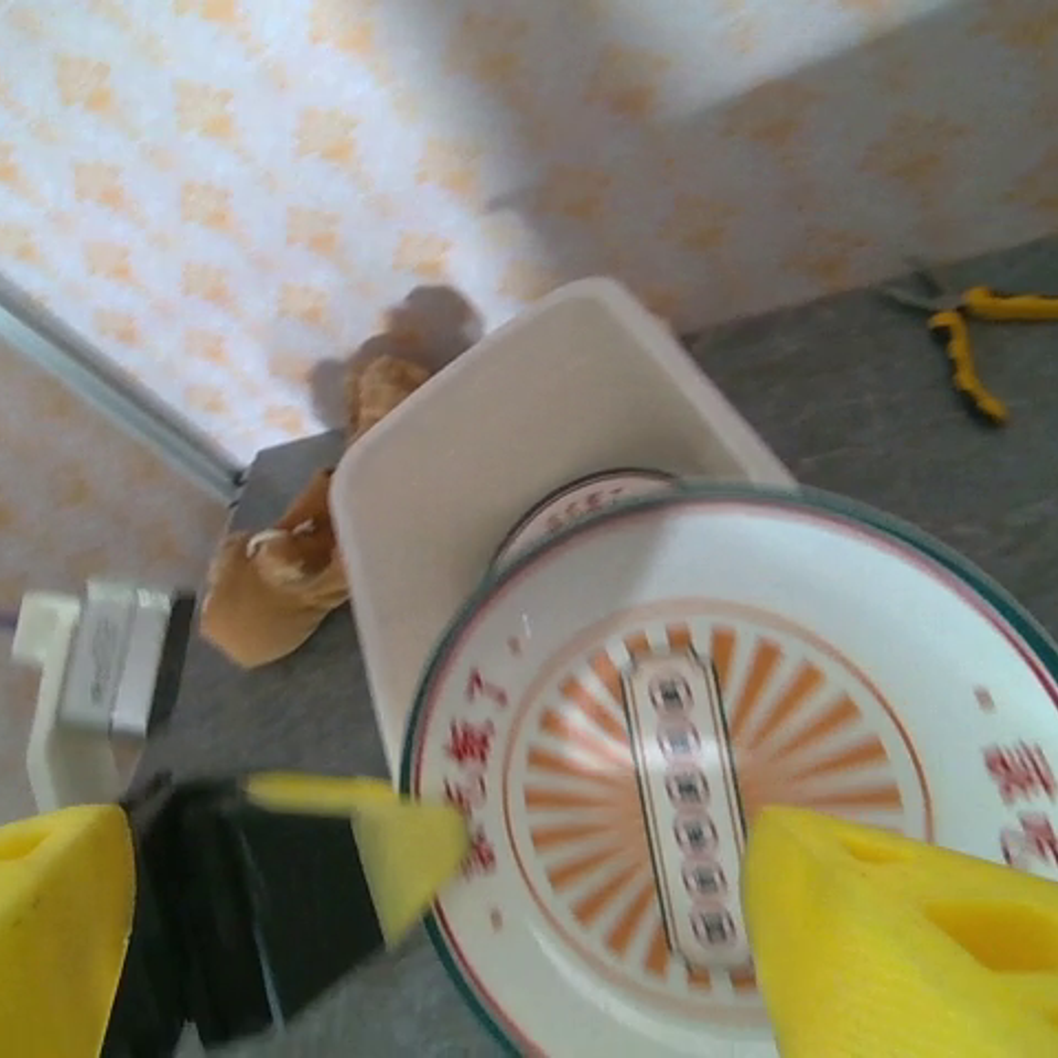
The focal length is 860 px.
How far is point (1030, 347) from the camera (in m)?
0.535
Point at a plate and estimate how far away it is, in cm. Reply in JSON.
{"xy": [759, 752], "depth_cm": 23.3}
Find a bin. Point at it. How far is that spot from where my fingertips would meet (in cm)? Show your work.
Where the fingertips would meet: pixel (440, 845), depth ≈ 9.3 cm
Bin: pixel (472, 441), depth ≈ 60.1 cm
Forward = object depth - fingertip depth = 60.1 - 9.3 = 50.8 cm
Right of the fingertips ≈ 2.5 cm
Down from the fingertips ≈ -9.1 cm
Straight-line distance = sqrt(forward^2 + right^2 + down^2) = sqrt(50.8^2 + 2.5^2 + (-9.1)^2) = 51.7 cm
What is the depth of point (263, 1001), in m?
0.223
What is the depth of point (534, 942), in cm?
25.0
